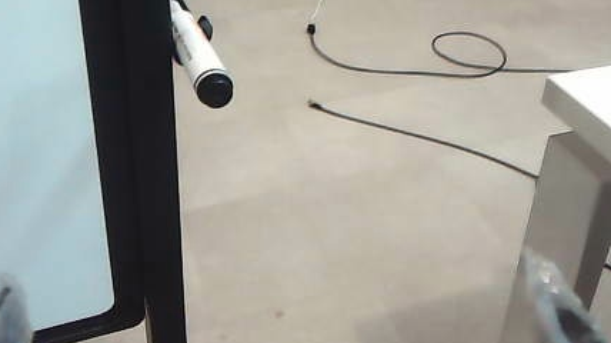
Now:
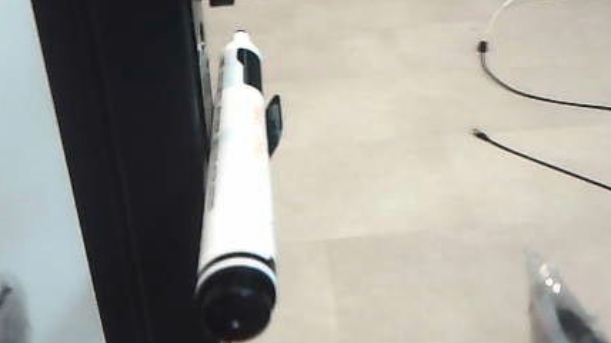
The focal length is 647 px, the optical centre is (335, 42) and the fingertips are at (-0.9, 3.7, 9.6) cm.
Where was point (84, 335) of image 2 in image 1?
[83, 182]
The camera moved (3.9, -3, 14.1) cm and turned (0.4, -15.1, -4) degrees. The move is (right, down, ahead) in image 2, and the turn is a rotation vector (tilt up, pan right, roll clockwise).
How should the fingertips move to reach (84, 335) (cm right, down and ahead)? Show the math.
Same point in image 1: (83, 182)
Lens distortion: small
Corrected for the turn = (83, 182) rotated by (-0.4, 15.1, 4) degrees = (256, 166)
Disparity in x = 256 - 84 = 172 px
Pixels from centre = 256 - 335 = -79 px
Depth = (focal length × move right - pixels from centre × move ahead) / disparity = (647 × 3.9 - (-79) × 14.1) / 172 = (2523.3 - (-1113.9)) / 172 = 3637.2 / 172 = 21.1 cm
Right of the camera = (x - centre x) × depth / focal length = (84 - 335) × 21.1 / 647 = -8.2 cm
Down from the camera = (y - centre y) × depth / focal length = (335 - 42) × 21.1 / 647 = 9.6 cm
Offset = (right, down, depth) - fingertips = (-8.2, 9.6, 21.1) - (-0.9, 3.7, 9.6) = (-7.3, 5.9, 11.5) cm
Between the fingers? no
